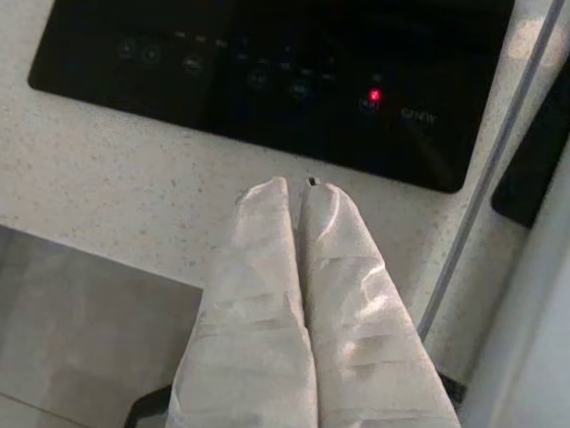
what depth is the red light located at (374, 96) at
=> In camera coordinates, the red light located at (374, 96) has a depth of 42.2 cm.
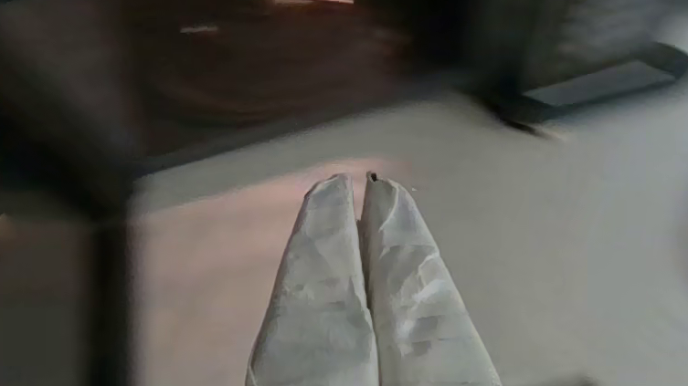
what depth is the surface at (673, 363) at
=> In camera coordinates, the surface at (673, 363) has a depth of 45.8 cm.
